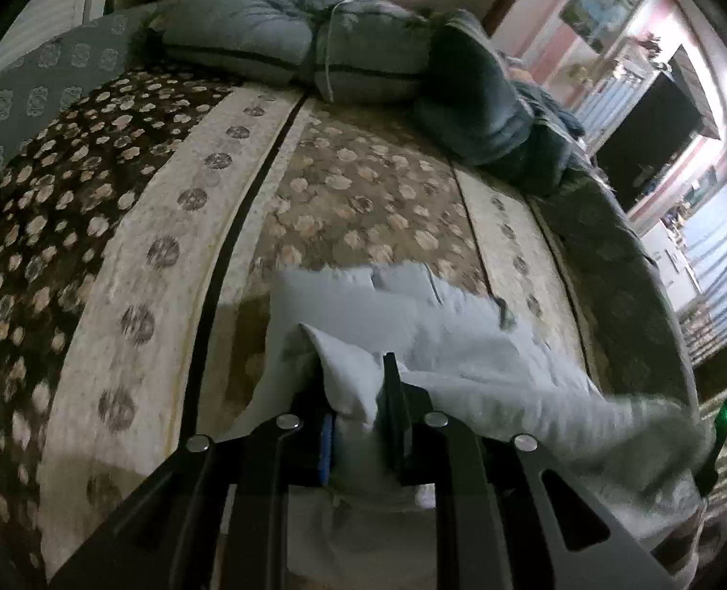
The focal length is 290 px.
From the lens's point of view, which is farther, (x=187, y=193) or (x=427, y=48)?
(x=427, y=48)

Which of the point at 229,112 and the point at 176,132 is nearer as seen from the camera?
the point at 176,132

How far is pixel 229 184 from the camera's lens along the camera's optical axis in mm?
413

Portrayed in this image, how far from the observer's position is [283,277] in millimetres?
279

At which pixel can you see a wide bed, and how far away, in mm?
[136,284], 284 mm

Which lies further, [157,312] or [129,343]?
[157,312]

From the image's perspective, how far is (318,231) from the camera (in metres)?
0.426

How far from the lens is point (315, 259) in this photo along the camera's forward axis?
1.307 feet

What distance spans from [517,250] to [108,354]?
2.593 ft

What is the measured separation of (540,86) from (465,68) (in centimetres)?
90.5

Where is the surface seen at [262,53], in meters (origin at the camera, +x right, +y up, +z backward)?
(-0.265, 0.641, -0.548)

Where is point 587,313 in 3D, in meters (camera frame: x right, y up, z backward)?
(0.583, -0.049, -0.604)

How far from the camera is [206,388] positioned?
10.57 inches

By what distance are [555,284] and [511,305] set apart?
0.733ft

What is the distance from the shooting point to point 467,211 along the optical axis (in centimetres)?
62.5

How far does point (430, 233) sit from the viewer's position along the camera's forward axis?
1.698ft

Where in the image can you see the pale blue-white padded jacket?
(479, 360)

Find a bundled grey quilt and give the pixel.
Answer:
(293, 42)

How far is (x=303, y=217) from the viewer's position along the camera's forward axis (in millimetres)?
432

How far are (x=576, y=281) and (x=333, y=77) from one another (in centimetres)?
86.8
